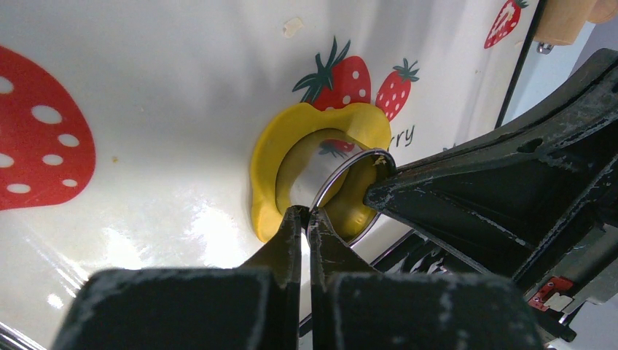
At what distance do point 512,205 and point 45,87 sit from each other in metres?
0.181

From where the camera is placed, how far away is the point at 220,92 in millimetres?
119

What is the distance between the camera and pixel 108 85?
94 millimetres

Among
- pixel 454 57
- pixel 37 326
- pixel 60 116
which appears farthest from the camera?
pixel 454 57

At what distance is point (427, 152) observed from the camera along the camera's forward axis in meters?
0.261

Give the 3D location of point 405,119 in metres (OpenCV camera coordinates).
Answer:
(0.065, -0.039, 0.215)

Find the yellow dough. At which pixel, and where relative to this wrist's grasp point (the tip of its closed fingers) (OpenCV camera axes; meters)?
(263, 175), offset (-0.021, -0.019, 0.000)

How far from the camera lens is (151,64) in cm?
9.9

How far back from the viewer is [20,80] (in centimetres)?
8.1

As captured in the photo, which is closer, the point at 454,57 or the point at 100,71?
the point at 100,71

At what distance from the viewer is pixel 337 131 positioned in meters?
0.166

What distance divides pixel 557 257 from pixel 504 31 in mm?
195

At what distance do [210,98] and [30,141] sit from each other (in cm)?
5.5

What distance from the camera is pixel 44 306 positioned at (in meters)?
0.114

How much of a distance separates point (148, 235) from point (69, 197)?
34mm

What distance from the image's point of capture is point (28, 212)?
0.317 feet

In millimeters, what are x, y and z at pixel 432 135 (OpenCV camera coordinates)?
(98, -32, 253)

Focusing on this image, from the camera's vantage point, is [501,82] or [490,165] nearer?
[490,165]
